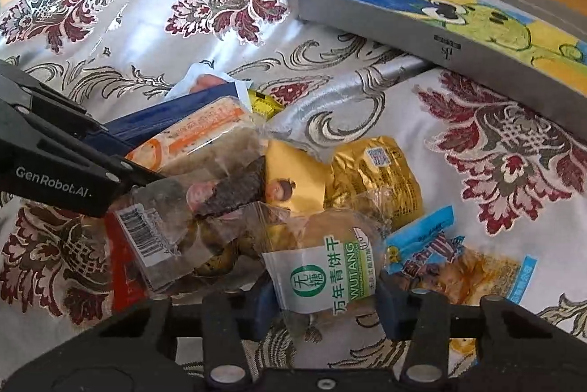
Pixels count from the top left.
Work out which of the shallow grey box and the gold packet at (296, 177) is closer to the camera. Answer: gold packet
Report the point-to-point distance between the green label at (306, 279) and the gold packet at (296, 177). (in millimeters) Number only. Answer: 61
Wider than 30 mm? I mean the green label at (306, 279). Answer: No
